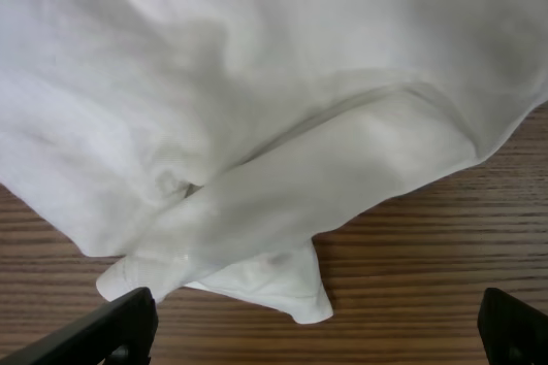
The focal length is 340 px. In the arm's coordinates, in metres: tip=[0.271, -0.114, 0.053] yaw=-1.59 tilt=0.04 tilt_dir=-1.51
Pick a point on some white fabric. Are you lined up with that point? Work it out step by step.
White fabric: at (293, 106)
Going straight down, the gripper lands at: (314, 228)
Error right in the picture ≈ -0.007 m
Error up in the picture ≈ 0.044 m
Picture right, in the arm's axes = (cos(yaw), sin(yaw)) = (cos(-1.59), sin(-1.59)) = (-0.019, -1.000)
Picture up, in the arm's axes = (-sin(yaw), cos(yaw)) = (1.000, -0.019)
Move = error right × picture right + error up × picture up = -0.007 × (-0.019, -1.000) + 0.044 × (1.000, -0.019) = (0.044, 0.006) m
Goal = tip + move = (0.271, -0.114) + (0.044, 0.006) = (0.315, -0.108) m
Length of the move = √(0.044² + 0.006²) = 0.044 m
Lined up (within 0.02 m)? 0.044 ≥ 0.02, so no
